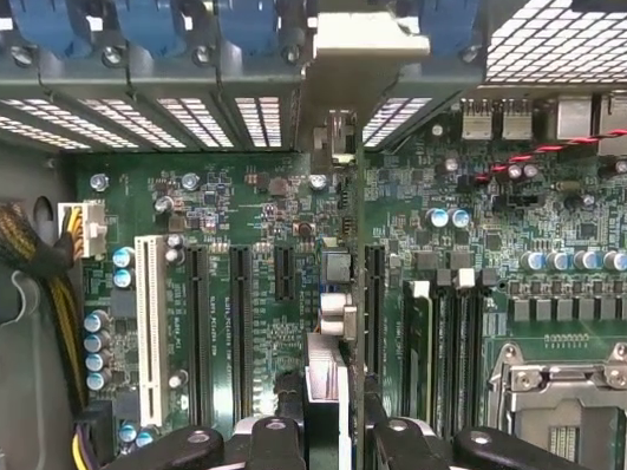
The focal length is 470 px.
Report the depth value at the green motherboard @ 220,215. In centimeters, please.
21.5 centimeters
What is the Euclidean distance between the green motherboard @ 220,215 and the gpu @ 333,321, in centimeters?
9.9 centimeters
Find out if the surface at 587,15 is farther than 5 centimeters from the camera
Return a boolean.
true
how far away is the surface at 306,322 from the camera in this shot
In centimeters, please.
21.8 centimeters
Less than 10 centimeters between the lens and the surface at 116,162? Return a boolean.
false
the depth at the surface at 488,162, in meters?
0.217 meters
